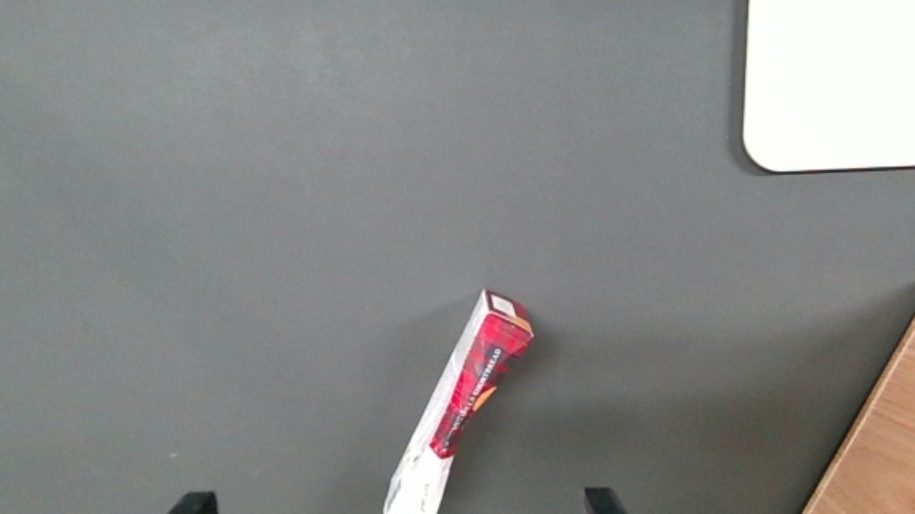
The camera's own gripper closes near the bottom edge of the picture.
Horizontally speaking, is the box seen at column 459, row 417 right of the tool tip? Return a boolean.
True
The box seen at column 459, row 417: how far in front of the fingers, along the direction the hand points, in cm? Write numbers in words.
Thirty-one centimetres.
